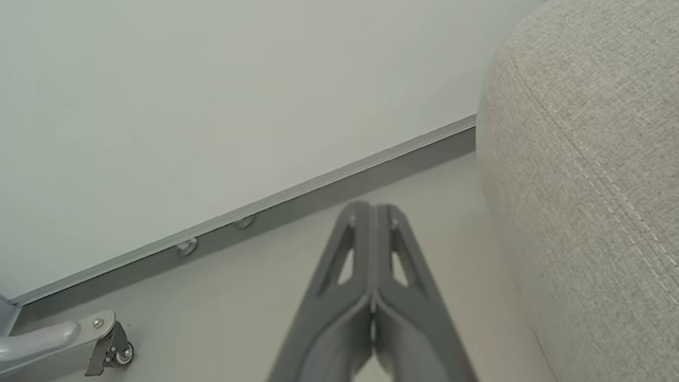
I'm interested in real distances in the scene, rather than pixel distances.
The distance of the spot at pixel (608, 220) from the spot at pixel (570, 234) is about 27 millimetres.
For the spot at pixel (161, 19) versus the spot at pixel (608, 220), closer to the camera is the spot at pixel (608, 220).
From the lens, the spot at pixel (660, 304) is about 207 millimetres away.
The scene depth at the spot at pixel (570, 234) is 264 millimetres.
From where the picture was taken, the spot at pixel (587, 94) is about 281 millimetres away.
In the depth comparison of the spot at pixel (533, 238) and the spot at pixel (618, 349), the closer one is the spot at pixel (618, 349).
